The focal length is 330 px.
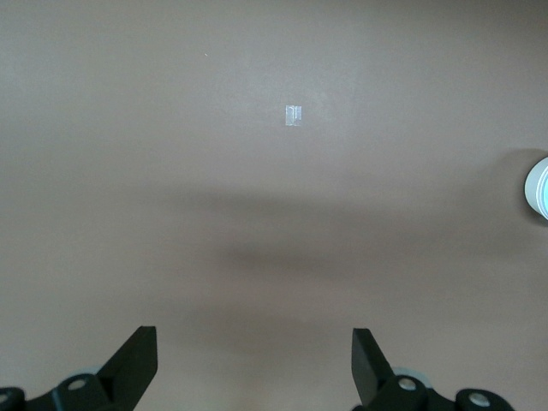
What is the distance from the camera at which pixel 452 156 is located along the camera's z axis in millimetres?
523

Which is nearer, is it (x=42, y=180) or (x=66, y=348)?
(x=42, y=180)

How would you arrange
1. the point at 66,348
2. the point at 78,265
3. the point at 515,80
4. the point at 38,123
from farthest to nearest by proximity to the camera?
the point at 66,348, the point at 78,265, the point at 38,123, the point at 515,80

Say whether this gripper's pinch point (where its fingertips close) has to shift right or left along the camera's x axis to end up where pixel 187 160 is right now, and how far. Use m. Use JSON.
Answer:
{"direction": "left", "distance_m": 0.134}

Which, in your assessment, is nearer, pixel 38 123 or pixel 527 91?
pixel 527 91

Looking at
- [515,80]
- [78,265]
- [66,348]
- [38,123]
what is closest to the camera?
[515,80]

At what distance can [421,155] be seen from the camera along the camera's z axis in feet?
1.719

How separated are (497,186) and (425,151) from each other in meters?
0.133

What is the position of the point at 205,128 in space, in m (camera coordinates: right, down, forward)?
(-0.113, -0.128, 0.529)

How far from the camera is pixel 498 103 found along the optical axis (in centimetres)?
50.1

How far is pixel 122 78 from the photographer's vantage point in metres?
0.514

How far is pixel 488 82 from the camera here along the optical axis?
495 millimetres

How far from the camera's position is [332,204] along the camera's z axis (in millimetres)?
550

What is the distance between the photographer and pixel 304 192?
546 millimetres

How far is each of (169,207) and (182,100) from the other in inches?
6.94

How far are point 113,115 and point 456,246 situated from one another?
0.606 m

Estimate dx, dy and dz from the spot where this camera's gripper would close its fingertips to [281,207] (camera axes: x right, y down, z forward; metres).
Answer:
(0.018, -0.065, 0.390)

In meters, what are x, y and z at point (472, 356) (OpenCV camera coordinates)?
(0.359, 0.271, 0.604)

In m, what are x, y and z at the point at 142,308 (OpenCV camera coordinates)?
(-0.247, 0.184, 0.609)

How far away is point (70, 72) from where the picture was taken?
515 mm

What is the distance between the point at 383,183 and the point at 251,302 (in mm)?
309

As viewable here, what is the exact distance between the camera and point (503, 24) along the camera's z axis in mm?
476

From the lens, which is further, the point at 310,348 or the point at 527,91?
the point at 310,348

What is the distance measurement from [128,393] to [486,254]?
601 millimetres

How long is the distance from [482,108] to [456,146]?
66mm

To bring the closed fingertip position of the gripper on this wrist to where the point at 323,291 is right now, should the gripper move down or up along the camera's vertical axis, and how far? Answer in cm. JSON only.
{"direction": "down", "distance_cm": 8.3}

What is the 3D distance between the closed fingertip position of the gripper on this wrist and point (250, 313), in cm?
45.8
